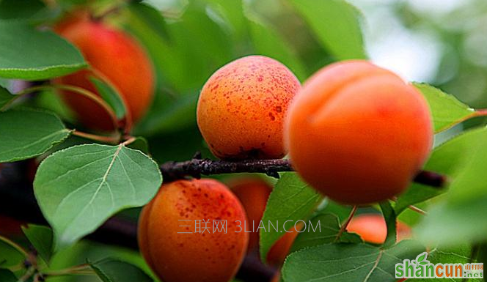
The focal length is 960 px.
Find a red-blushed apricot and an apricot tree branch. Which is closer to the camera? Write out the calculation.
Red-blushed apricot: at (358, 132), depth ≈ 32.5 cm
Apricot tree branch: at (260, 166), depth ≈ 39.3 cm
Compare the depths: 32.5 < 39.3
Closer: red-blushed apricot
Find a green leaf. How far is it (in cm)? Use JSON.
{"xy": [92, 187], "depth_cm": 38.3}
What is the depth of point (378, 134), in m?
0.326
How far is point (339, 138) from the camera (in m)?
0.326
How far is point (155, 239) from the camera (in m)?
0.455
